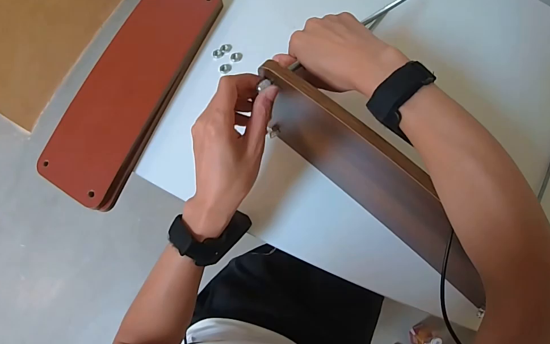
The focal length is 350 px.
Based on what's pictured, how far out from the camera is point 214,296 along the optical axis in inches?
23.30

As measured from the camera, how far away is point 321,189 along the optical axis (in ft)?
1.44

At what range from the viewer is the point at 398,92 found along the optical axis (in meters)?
0.27

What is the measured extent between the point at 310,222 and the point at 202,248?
5.61 inches

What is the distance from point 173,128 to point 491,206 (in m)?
0.40

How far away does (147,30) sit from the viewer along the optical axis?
0.50 m

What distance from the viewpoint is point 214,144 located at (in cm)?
31.7

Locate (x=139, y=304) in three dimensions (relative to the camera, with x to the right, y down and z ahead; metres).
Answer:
(-0.145, 0.153, 0.354)

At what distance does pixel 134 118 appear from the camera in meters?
0.46

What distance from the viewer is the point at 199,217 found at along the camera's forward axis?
340mm

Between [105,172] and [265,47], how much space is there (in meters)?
0.30

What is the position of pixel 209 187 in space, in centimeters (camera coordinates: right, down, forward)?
(-6.3, 1.6, 33.6)

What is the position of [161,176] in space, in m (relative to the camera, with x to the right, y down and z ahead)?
(-0.155, 0.007, 0.465)

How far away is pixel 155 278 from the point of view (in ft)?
1.17

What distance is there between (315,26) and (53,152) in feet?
1.35

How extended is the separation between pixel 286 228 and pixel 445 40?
1.270ft

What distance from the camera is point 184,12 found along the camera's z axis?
0.50 meters
